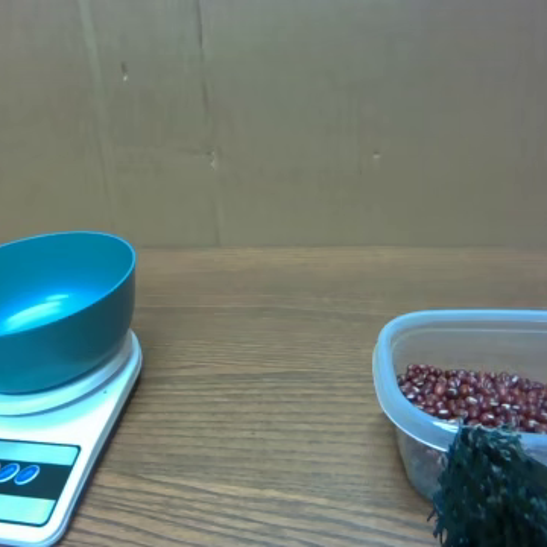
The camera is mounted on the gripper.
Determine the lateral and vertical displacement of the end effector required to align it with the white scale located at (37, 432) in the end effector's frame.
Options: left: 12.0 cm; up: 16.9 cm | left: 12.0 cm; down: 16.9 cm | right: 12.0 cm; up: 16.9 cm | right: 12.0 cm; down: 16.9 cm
left: 12.0 cm; down: 16.9 cm

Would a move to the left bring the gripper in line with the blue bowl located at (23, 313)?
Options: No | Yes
Yes

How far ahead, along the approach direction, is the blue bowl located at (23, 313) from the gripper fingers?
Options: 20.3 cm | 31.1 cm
31.1 cm

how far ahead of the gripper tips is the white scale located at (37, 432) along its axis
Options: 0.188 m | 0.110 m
0.188 m

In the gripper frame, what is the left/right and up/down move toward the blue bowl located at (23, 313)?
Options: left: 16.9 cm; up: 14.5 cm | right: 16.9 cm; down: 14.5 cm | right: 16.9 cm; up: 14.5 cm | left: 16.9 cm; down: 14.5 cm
left: 16.9 cm; down: 14.5 cm

